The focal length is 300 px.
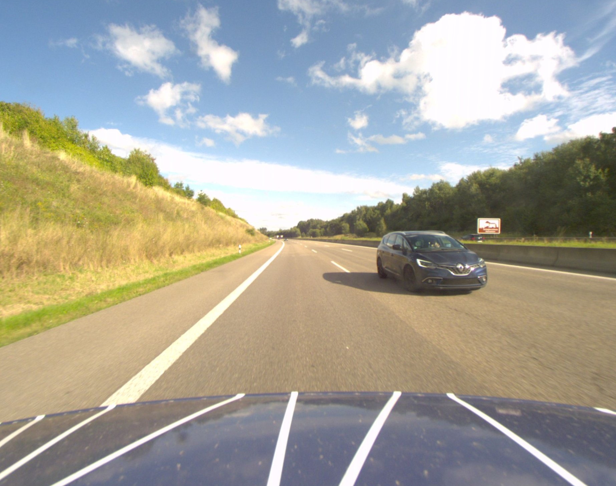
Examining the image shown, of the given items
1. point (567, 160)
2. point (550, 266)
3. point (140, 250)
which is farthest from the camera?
point (567, 160)

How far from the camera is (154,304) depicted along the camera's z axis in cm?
790

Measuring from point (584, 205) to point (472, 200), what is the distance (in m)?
31.4

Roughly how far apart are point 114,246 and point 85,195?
7096mm

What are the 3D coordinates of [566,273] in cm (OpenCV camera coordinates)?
(945, 114, 1165)

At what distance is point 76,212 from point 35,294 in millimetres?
10482

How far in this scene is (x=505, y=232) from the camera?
201 feet

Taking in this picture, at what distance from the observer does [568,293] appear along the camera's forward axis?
8.33 meters

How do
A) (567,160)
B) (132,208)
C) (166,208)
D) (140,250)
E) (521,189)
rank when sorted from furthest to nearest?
(521,189)
(567,160)
(166,208)
(132,208)
(140,250)

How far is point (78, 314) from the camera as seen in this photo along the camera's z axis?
6.62 meters

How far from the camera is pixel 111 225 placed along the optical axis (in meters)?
17.8

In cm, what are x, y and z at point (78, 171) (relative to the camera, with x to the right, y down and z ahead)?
(-1827, -565, 2323)

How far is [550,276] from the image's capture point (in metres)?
11.2

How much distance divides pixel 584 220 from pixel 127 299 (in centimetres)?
6004

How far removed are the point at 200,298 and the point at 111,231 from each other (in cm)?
1267

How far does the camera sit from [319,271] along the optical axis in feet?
47.5

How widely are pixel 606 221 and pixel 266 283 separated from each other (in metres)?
53.3

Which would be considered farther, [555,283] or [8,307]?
[555,283]

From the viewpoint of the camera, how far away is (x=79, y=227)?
1477 cm

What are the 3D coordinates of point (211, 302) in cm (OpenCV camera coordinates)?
(-261, 160, 802)

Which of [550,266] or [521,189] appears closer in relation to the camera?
[550,266]

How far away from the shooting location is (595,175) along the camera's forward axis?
4825 cm

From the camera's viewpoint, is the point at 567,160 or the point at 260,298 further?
the point at 567,160
